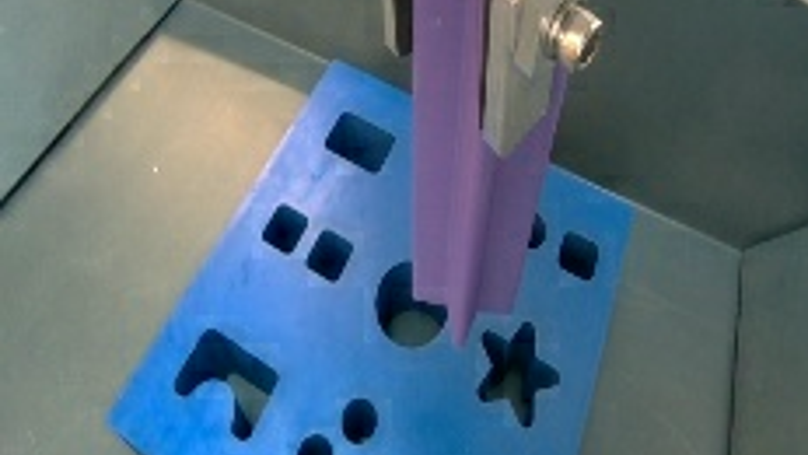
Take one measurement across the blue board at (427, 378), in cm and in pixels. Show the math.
Physical size ≈ 22.5 cm
Edges: (204, 267), (574, 452)
Size in pixels = √((574 - 204)² + (452 - 267)²) = 414 px
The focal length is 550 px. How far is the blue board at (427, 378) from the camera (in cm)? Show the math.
Distance from the camera = focal length × physical size / size in pixels = 550 × 22.5 / 414 = 29.9 cm
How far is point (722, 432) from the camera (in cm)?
34.0
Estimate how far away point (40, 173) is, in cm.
41.4
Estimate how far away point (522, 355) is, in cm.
33.1
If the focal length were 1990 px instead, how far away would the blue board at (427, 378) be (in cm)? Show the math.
Distance from the camera = focal length × physical size / size in pixels = 1990 × 22.5 / 414 = 108.2 cm
